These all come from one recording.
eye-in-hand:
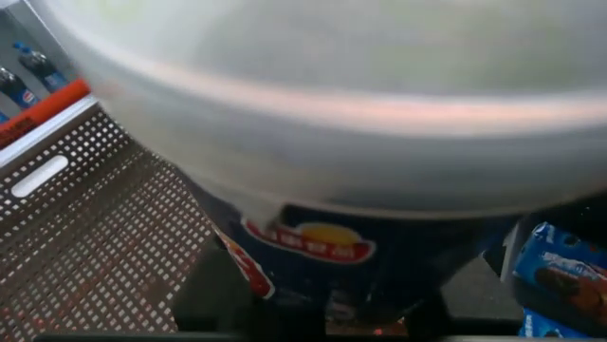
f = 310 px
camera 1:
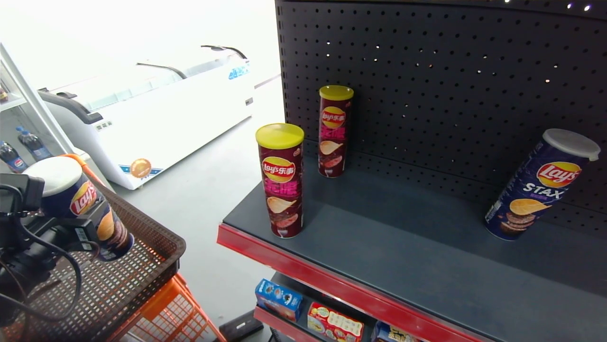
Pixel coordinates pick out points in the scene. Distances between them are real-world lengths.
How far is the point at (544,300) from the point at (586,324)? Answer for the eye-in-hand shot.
~6 centimetres

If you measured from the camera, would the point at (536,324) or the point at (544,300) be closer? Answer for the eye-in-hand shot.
the point at (536,324)

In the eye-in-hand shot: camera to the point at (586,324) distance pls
~49 centimetres

